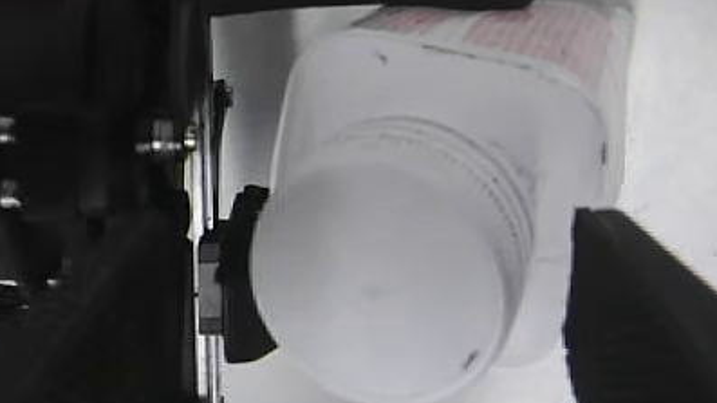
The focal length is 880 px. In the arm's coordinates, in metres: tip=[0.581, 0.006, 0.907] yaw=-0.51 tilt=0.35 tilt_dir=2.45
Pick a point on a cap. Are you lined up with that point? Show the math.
Cap: pixel (385, 281)
Where the gripper would land: (375, 273)
Offset right in the image ≈ 0.001 m
Offset up in the image ≈ 0.000 m
Image right, in the arm's axes = (cos(yaw), sin(yaw)) = (cos(-0.51), sin(-0.51)) = (0.873, -0.488)
Image up, in the arm's axes = (-sin(yaw), cos(yaw)) = (0.488, 0.873)
Move = offset right × image right + offset up × image up = 0.001 × (0.873, -0.488) + 0.000 × (0.488, 0.873) = (0.001, 0.000) m
New position = tip + move = (0.581, 0.006) + (0.001, 0.000) = (0.582, 0.006) m
Length of the move = √(0.001² + 0.000²) = 0.001 m
Lined up (within 0.02 m)? 0.001 < 0.02, so yes
